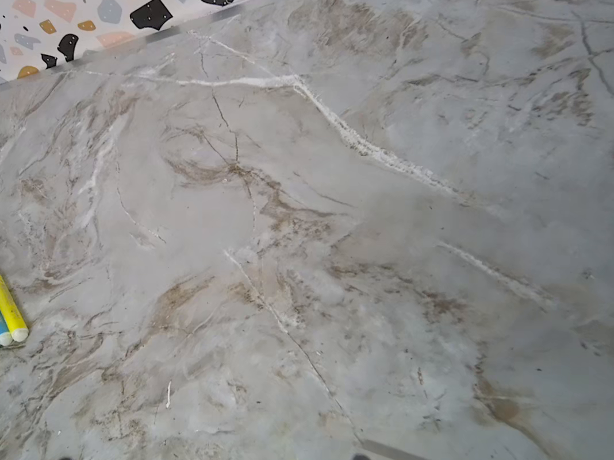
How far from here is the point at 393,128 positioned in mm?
338

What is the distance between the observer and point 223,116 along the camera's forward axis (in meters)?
0.391

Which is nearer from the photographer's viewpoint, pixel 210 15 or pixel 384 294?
pixel 384 294

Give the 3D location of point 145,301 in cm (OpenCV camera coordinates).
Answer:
(-14.3, 5.9, 31.9)

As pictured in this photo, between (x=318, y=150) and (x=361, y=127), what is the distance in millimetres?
38

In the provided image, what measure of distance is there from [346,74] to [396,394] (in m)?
0.256

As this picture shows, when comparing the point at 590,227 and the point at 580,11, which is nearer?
the point at 590,227

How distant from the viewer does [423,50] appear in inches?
14.38

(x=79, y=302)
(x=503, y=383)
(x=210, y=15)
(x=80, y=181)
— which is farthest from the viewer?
(x=210, y=15)

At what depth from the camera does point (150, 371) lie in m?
0.290

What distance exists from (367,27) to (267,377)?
1.008 feet

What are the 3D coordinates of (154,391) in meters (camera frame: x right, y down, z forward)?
(-0.120, 0.121, 0.282)

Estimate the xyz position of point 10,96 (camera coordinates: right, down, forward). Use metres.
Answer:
(-0.462, -0.199, 0.528)

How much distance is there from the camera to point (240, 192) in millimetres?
346

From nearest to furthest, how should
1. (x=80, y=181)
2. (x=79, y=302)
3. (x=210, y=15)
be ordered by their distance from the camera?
1. (x=79, y=302)
2. (x=80, y=181)
3. (x=210, y=15)

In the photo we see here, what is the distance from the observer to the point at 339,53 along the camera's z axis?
0.388 meters

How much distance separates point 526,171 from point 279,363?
20.2cm

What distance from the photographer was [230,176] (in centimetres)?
35.6

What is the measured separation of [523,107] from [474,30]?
8.1 cm

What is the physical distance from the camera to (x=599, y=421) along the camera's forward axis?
233 mm

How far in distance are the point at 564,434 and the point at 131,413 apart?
0.896ft

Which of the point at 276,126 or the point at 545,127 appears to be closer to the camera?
the point at 545,127

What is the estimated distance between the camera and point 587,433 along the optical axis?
0.231 metres
